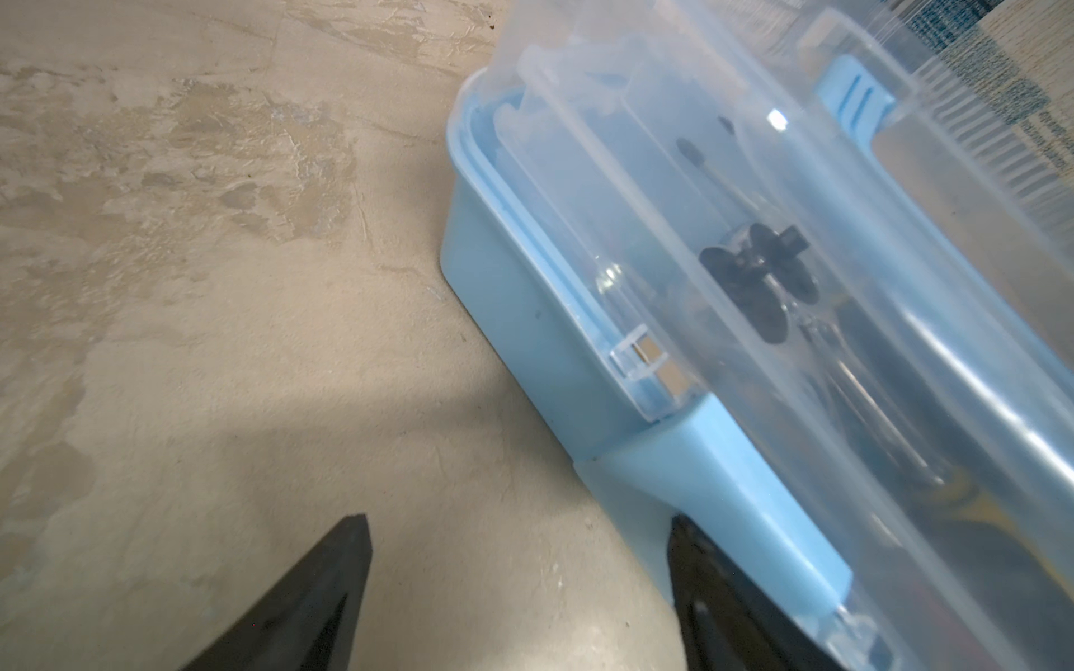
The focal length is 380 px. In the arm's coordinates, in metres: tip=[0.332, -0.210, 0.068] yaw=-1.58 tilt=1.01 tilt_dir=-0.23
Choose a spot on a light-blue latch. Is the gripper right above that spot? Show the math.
Light-blue latch: at (726, 494)
Where the gripper would land: (464, 543)
Offset right in the image ≈ 0.041 m
Offset up in the image ≈ 0.009 m
Image right, in the arm's axes = (cos(yaw), sin(yaw)) = (cos(-1.58), sin(-1.58)) = (-0.009, -1.000)
Image up, in the arm's axes = (-sin(yaw), cos(yaw)) = (1.000, -0.009)
Move = offset right × image right + offset up × image up = 0.041 × (-0.009, -1.000) + 0.009 × (1.000, -0.009) = (0.009, -0.041) m
New position = tip + move = (0.332, -0.210) + (0.009, -0.041) = (0.341, -0.251) m
Distance to move = √(0.009² + (-0.041)²) = 0.042 m
Lined up (within 0.02 m)? 0.042 ≥ 0.02, so no
